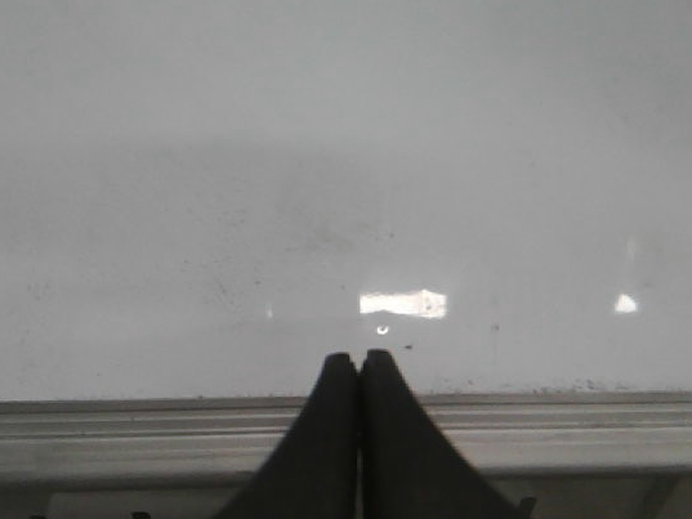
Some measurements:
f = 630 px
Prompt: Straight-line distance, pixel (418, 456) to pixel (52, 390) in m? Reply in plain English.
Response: About 0.110 metres apart.

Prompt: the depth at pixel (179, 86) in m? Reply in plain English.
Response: 0.160 metres or so.

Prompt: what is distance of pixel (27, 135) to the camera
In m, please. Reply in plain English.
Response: Around 0.157 metres.

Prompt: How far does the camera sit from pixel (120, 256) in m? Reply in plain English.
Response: I'd estimate 0.158 metres.

